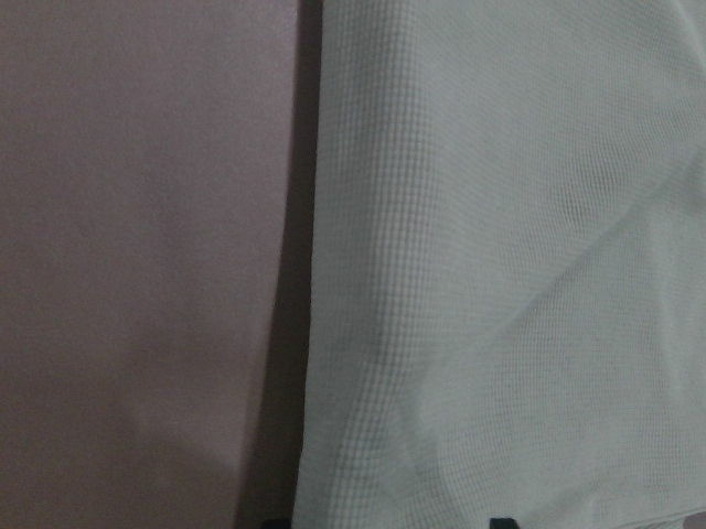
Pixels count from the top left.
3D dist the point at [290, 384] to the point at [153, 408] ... 38 millimetres
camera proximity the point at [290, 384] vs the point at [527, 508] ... the point at [290, 384]
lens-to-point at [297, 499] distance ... 141 millimetres
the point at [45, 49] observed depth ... 122 millimetres
